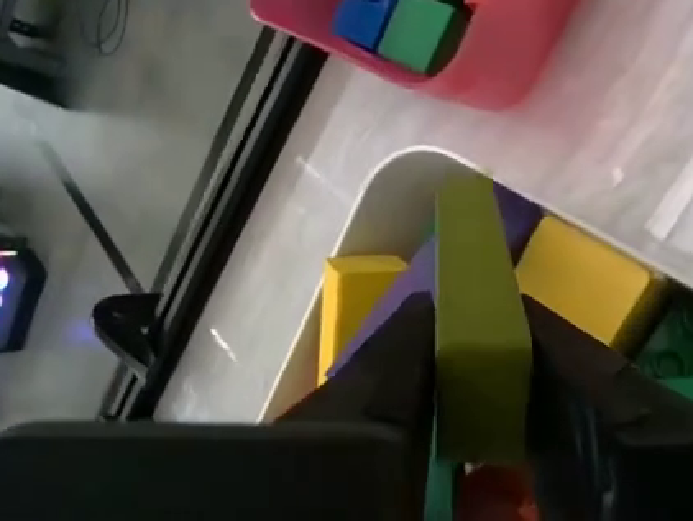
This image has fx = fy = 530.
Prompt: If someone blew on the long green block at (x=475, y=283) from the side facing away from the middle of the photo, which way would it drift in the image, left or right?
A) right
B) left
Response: B

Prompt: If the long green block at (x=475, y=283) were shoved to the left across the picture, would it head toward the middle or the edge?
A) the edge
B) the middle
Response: B

